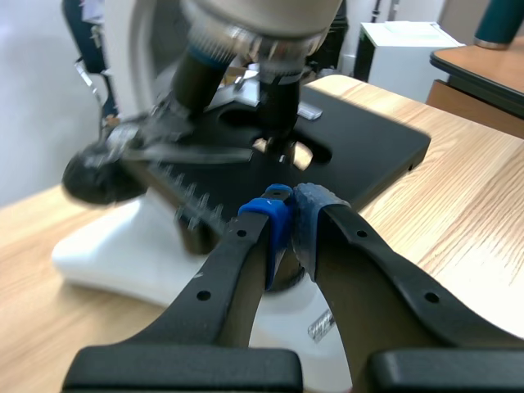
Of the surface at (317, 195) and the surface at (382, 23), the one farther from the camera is the surface at (382, 23).
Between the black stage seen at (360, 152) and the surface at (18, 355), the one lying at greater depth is the surface at (18, 355).
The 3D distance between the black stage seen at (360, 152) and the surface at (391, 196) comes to 0.28 metres.
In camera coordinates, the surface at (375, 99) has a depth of 0.64 metres.
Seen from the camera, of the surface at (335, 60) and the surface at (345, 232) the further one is the surface at (335, 60).
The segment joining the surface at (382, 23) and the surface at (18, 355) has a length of 2.22 metres.
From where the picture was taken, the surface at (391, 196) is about 0.43 metres away.
